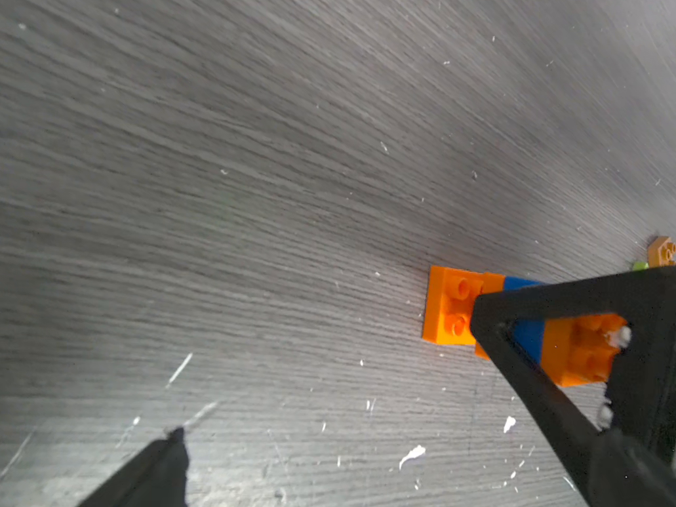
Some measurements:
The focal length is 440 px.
Q1. I'm wondering how far pixel [27, 328] is from the assembly at [454, 308].
1: 158.9 cm 2: 15.4 cm 3: 73.0 cm 4: 33.5 cm
A1. 2

Q2. What's the depth to the small brown brick at [662, 251]?
1: 253.6 cm 2: 69.7 cm 3: 36.5 cm 4: 133.0 cm
A2. 3

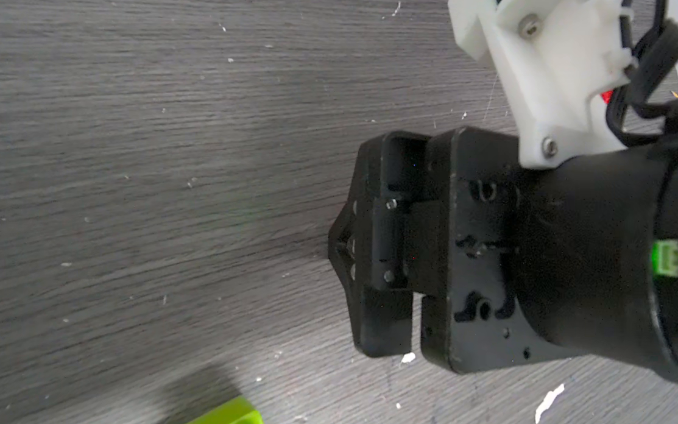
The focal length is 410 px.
Q3. I'm wondering how far pixel [31, 298] is from pixel [664, 253].
1: 7.8 cm 2: 12.2 cm 3: 19.1 cm
A3. 3

Q4. What's the depth to pixel [525, 113]?
1: 6.2 cm 2: 3.2 cm 3: 1.7 cm 4: 11.9 cm
A4. 4

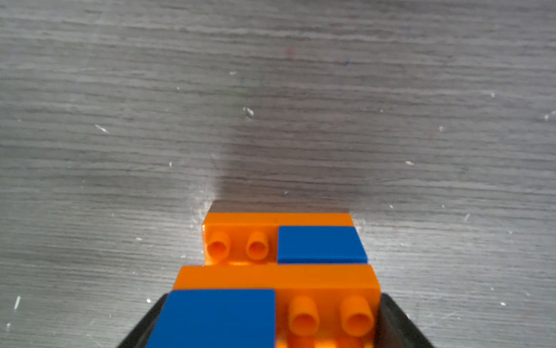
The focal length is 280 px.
Q5. I'm wondering how far the assembly at [276, 281] is from pixel [294, 153].
1: 16.5 cm 2: 2.7 cm 3: 4.9 cm 4: 9.0 cm
A5. 3

Q6. What's the depth to the assembly at [276, 281]?
1: 17.9 cm 2: 8.2 cm
A6. 2

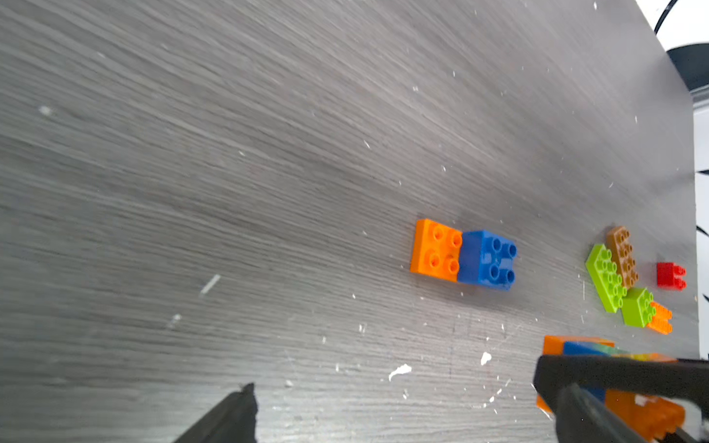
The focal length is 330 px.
Q7. I'm wondering how far the small orange brick at [659, 319] is from the brown brick at [623, 255].
1: 11.5 cm 2: 21.2 cm 3: 39.2 cm 4: 72.6 cm
A7. 1

Q8. What's the depth to the red brick at [669, 275]?
1: 39.3 cm 2: 59.2 cm
A8. 1

